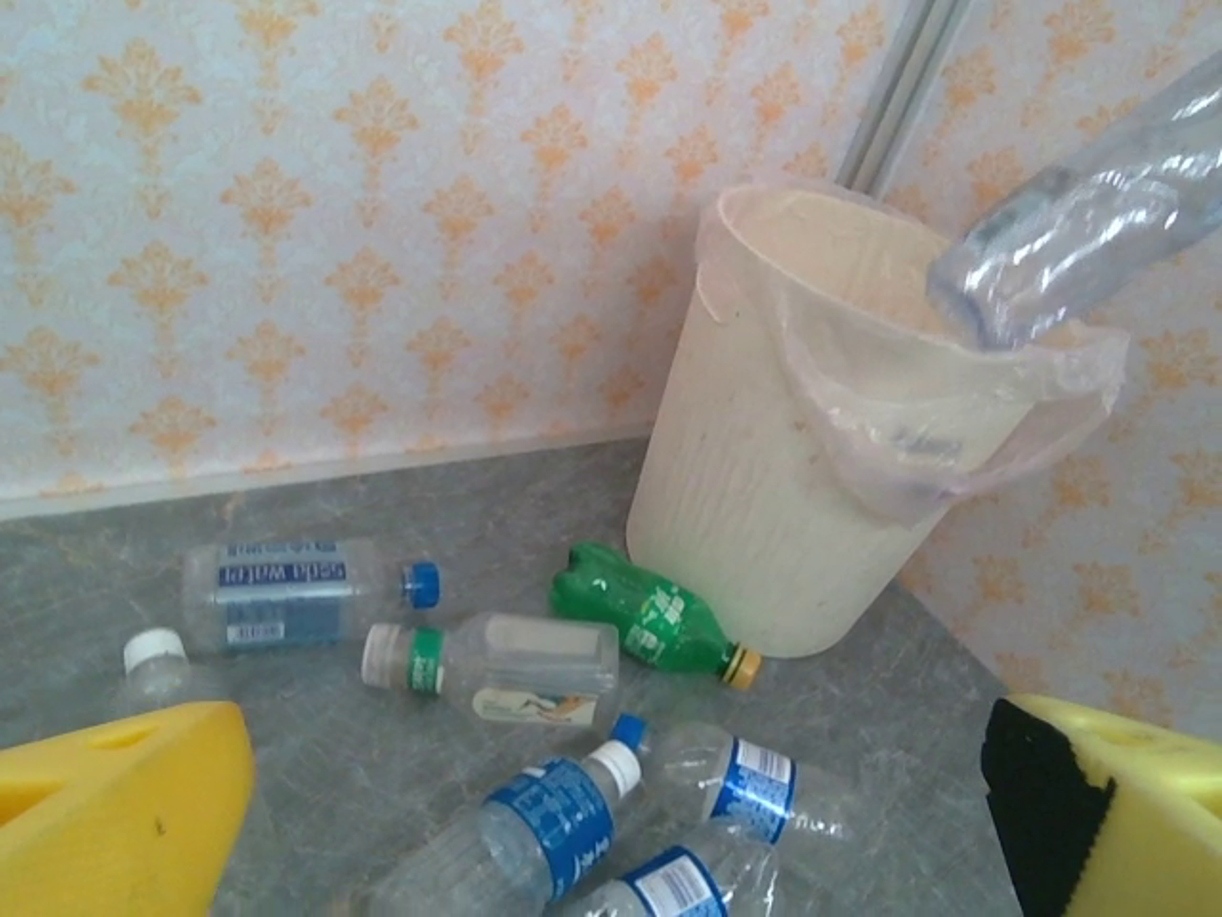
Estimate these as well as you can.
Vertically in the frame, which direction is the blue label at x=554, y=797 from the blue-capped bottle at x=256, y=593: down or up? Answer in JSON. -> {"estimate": "down"}
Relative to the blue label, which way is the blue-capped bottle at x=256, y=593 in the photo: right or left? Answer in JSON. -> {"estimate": "left"}
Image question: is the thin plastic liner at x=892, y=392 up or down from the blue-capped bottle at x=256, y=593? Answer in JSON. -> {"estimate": "up"}
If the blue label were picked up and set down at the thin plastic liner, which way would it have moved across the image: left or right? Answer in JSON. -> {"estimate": "right"}
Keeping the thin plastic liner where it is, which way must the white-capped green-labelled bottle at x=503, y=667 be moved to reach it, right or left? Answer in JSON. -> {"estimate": "right"}
